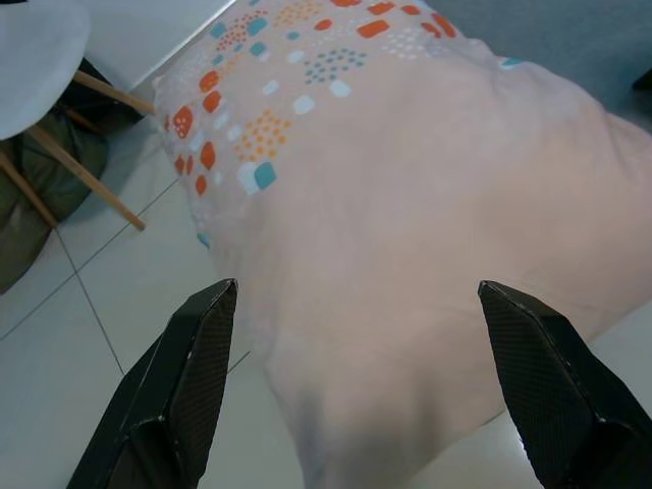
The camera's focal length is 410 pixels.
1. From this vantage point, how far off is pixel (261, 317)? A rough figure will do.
34 centimetres
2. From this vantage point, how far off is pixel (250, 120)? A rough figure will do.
42 centimetres
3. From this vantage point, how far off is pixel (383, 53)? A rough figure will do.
41 centimetres
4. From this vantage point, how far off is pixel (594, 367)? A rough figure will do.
7 centimetres
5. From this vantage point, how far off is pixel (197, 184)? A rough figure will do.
44 centimetres
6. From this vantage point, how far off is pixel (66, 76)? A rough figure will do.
92 centimetres
